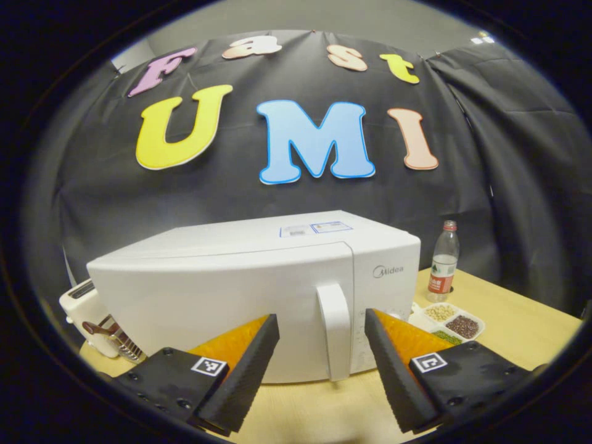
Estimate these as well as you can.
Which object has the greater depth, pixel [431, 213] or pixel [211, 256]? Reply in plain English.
Probably pixel [431, 213].

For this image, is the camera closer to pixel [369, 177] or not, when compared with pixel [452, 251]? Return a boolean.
false

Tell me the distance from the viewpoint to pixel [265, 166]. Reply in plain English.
About 535mm.

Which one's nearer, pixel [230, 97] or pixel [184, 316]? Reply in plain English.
Pixel [184, 316] is nearer.

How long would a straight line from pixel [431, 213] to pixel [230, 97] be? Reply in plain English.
Somewhere around 831mm.

